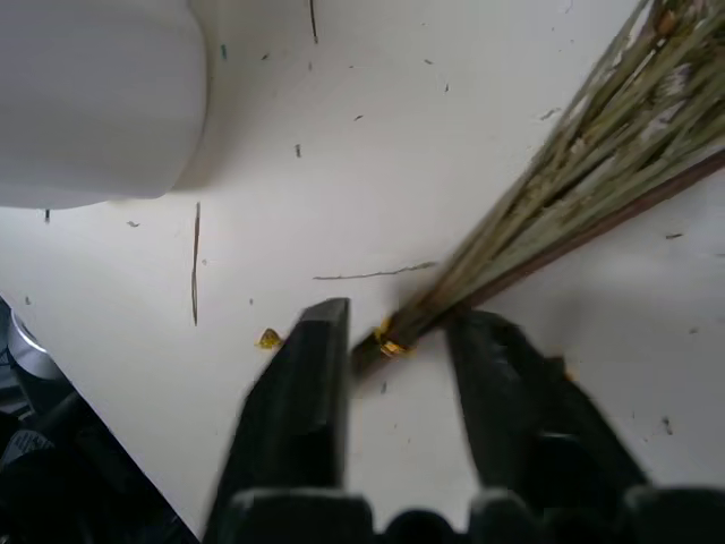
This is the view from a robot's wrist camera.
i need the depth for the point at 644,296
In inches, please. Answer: 3.8in
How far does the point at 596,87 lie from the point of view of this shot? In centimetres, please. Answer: 9.1cm
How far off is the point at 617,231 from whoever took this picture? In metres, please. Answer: 0.095m
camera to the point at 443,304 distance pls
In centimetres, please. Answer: 10.3cm
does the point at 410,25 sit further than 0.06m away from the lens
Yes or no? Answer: yes
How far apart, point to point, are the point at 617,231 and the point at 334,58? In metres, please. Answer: 0.080m
